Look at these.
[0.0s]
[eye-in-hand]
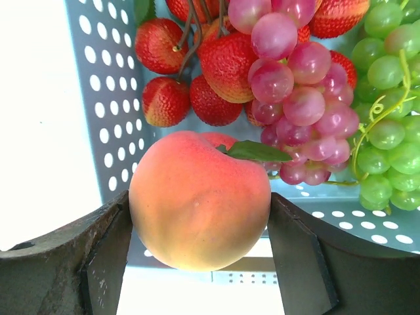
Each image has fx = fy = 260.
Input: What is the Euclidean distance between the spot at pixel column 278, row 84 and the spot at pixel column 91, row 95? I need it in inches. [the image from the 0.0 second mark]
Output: Roughly 3.8 in in a straight line.
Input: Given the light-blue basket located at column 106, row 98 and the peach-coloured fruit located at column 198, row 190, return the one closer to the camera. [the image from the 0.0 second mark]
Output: The peach-coloured fruit, it seems.
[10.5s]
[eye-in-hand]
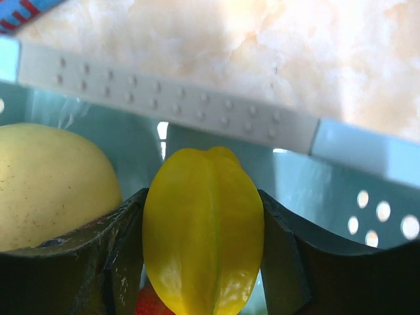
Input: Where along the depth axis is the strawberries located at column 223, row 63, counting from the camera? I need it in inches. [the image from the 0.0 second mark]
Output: It's 5.4 in away.
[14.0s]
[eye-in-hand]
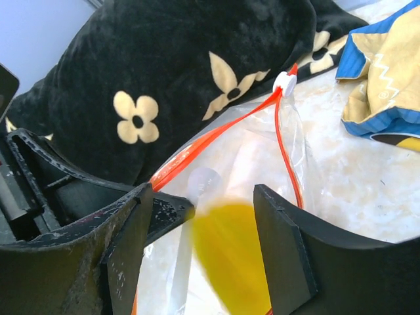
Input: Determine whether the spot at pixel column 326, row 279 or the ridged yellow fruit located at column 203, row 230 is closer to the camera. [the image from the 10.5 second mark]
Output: The spot at pixel column 326, row 279 is the nearer one.
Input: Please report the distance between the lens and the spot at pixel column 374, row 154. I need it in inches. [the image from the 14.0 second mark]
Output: About 12.8 in from the camera.
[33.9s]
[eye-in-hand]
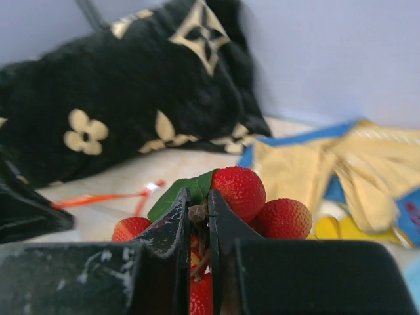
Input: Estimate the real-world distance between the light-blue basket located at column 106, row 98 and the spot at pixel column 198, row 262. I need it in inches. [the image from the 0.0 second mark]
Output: roughly 4.1 in
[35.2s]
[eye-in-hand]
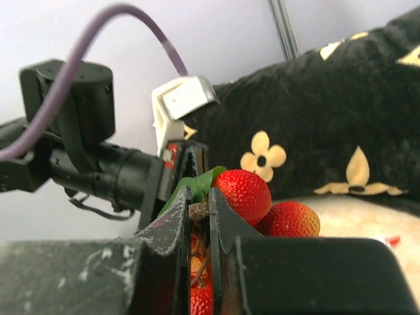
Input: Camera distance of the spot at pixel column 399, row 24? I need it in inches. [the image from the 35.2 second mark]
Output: 16.6 in.
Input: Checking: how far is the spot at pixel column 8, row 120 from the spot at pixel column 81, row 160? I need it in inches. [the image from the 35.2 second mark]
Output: Looks like 19.6 in.
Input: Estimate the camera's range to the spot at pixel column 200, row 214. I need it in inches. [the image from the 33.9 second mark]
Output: The camera is 4.9 in from the spot at pixel column 200, row 214.
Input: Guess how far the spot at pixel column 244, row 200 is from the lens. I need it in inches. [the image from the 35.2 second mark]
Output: Roughly 5.5 in.
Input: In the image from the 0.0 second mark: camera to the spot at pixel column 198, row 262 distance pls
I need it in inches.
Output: The spot at pixel column 198, row 262 sits about 4.4 in away.
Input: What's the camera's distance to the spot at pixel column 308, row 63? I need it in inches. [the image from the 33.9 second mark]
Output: It's 21.3 in away.
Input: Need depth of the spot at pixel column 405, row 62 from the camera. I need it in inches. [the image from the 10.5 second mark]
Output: Around 5.5 in.
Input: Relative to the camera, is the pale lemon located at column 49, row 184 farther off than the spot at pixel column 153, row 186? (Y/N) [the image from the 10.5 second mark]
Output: N.
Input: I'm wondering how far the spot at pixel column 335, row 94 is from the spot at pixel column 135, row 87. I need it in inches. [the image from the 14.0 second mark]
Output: About 13.0 in, straight-line.
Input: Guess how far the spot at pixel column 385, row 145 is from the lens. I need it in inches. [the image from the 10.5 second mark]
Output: Close to 2.6 in.
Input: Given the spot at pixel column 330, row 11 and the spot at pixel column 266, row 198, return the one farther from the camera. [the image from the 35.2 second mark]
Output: The spot at pixel column 330, row 11 is the more distant one.
